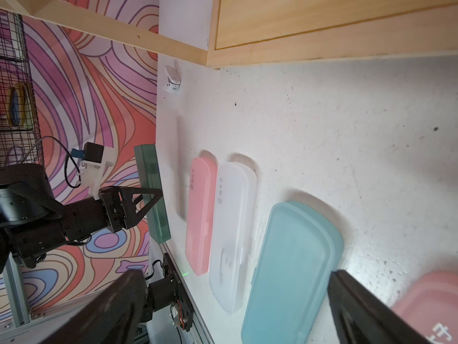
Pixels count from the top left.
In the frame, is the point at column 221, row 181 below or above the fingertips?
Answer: above
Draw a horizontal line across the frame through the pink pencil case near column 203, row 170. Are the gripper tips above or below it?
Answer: below
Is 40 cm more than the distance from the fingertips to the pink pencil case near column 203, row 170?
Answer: yes
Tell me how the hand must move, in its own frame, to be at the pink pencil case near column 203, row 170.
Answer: left by 6.4 cm, down by 5.9 cm, forward by 23.8 cm
